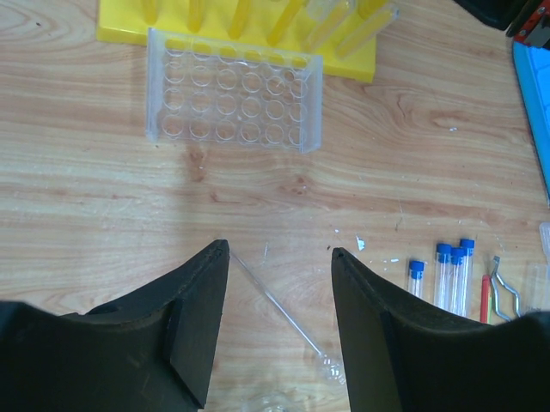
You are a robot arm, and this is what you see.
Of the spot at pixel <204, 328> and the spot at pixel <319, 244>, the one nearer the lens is the spot at pixel <204, 328>.
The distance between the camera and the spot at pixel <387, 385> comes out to 68 mm.
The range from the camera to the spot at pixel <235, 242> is 287 mm.
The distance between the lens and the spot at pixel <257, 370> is 294 mm.
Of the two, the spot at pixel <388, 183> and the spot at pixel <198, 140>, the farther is the spot at pixel <388, 183>.
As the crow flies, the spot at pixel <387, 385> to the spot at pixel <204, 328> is 60 mm.
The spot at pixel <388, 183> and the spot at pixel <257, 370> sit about 213 mm from each other.
